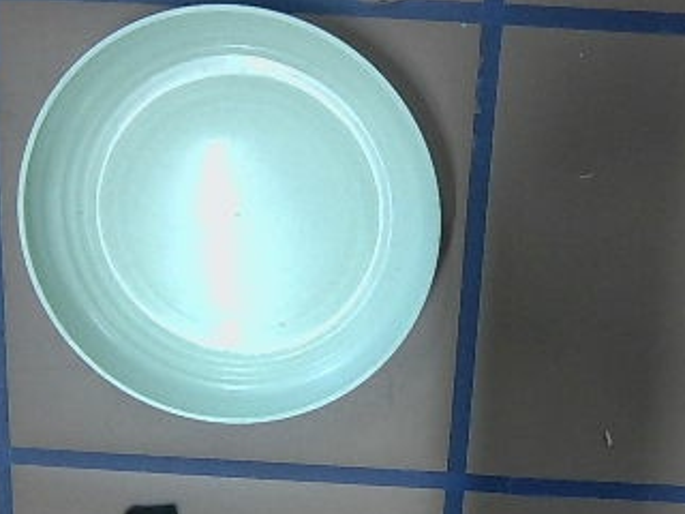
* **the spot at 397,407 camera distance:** 50cm.
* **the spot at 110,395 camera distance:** 51cm.
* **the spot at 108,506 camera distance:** 52cm.
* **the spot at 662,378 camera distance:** 49cm.
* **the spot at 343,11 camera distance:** 48cm.
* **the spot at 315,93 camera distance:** 48cm.
